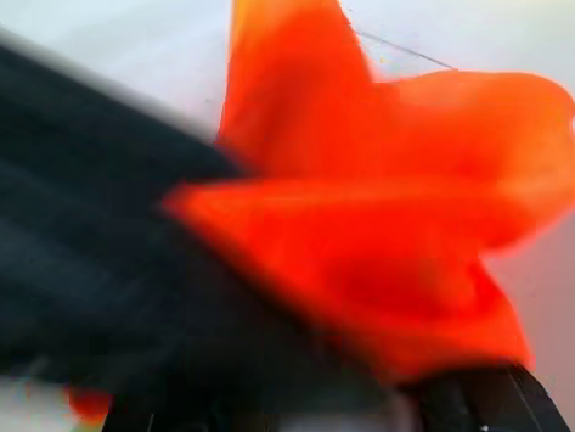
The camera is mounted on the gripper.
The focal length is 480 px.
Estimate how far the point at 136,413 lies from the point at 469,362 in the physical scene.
2 inches
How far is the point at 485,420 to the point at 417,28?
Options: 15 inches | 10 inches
10 inches
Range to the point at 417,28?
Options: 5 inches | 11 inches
11 inches
